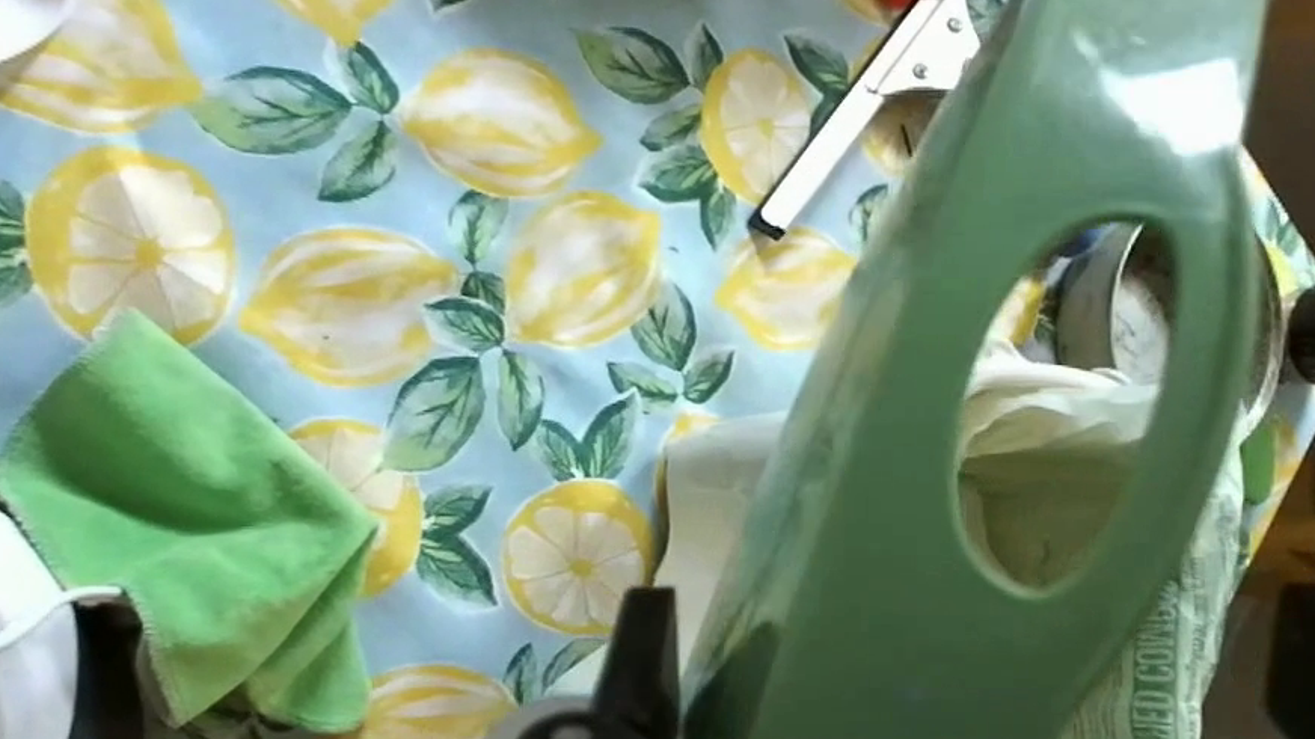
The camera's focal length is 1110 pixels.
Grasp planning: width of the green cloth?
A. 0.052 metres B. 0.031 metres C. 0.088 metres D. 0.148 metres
C. 0.088 metres
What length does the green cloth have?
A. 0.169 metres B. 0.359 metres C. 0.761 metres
A. 0.169 metres
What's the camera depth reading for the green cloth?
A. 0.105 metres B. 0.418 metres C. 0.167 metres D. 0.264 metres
B. 0.418 metres
